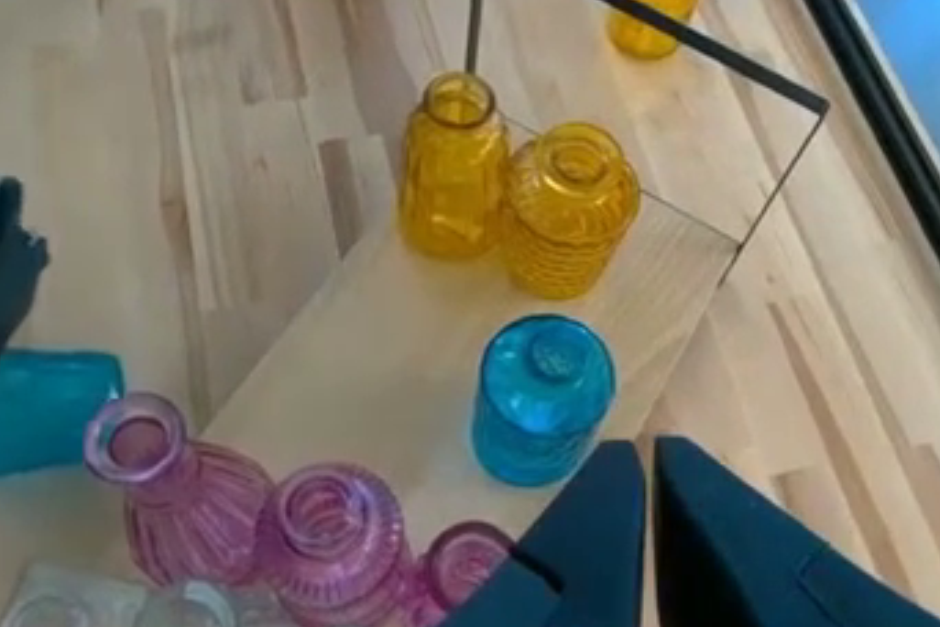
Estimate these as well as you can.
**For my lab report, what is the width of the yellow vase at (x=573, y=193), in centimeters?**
My estimate is 6.9 cm.

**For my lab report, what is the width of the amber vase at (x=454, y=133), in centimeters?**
My estimate is 5.0 cm.

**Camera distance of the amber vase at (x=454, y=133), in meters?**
I'd say 0.445 m.

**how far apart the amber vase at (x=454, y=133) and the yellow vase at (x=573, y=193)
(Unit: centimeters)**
About 6.6 cm.

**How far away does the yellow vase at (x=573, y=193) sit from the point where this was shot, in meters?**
Around 0.448 m.

